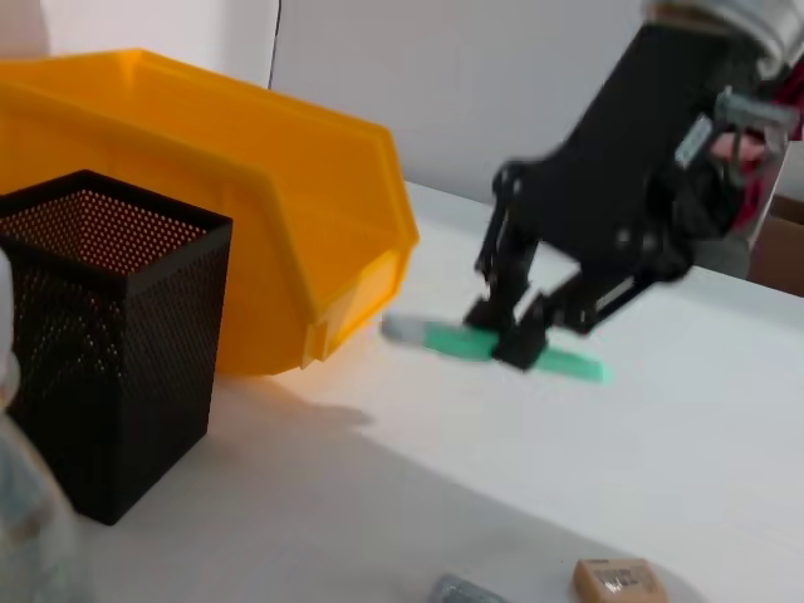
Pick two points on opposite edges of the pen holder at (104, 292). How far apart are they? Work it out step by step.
True size: about 13.5 cm
Edges: (83, 512), (119, 183)
Size in the image = sqrt((119 - 83)^2 + (512 - 183)^2) = 331 px
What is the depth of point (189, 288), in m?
0.30
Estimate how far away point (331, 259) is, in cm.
48.3
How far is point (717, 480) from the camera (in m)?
0.42
